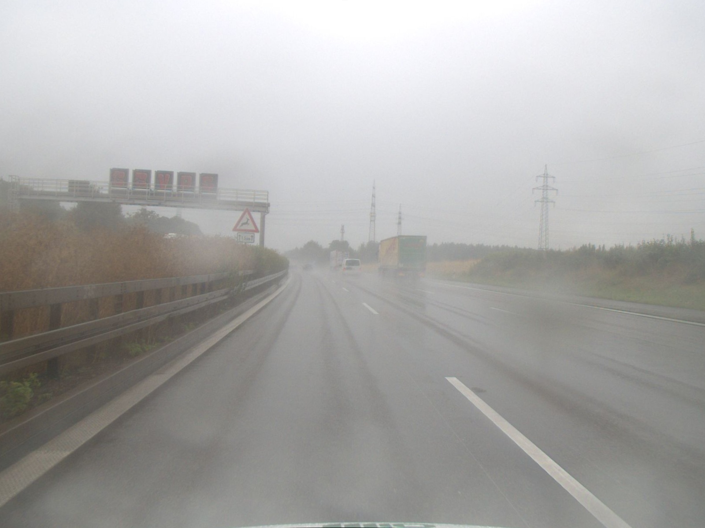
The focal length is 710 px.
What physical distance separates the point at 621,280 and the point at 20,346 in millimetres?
39478

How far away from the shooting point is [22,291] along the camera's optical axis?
693 centimetres

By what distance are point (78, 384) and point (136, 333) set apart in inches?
178

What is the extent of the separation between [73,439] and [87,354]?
3.91 meters

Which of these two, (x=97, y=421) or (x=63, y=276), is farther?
(x=63, y=276)

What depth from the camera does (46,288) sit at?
7694 millimetres

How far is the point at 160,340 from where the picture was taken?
1162cm

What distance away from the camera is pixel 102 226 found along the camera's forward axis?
12907mm

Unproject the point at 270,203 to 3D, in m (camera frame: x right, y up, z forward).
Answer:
(-3.52, 2.48, 30.45)

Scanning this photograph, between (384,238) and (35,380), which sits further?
(384,238)

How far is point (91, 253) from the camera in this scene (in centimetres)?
938

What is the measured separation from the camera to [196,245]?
30.1m

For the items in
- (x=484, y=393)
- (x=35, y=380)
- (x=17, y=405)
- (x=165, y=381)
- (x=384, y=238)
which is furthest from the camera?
(x=384, y=238)

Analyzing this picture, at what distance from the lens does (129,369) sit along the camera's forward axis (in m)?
9.24

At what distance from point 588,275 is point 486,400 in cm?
4198

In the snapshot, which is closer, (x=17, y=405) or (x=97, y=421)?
(x=17, y=405)

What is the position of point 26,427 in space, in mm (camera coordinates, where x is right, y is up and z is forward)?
(-2745, -1312, 5963)

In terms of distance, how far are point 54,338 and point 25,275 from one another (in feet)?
2.42

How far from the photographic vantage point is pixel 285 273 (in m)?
30.6

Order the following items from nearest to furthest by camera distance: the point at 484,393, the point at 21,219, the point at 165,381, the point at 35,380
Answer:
the point at 35,380 < the point at 21,219 < the point at 484,393 < the point at 165,381

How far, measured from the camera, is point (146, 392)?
8147 millimetres

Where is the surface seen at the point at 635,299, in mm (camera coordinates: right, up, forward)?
(12410, -1503, 31448)

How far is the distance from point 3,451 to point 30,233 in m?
2.95
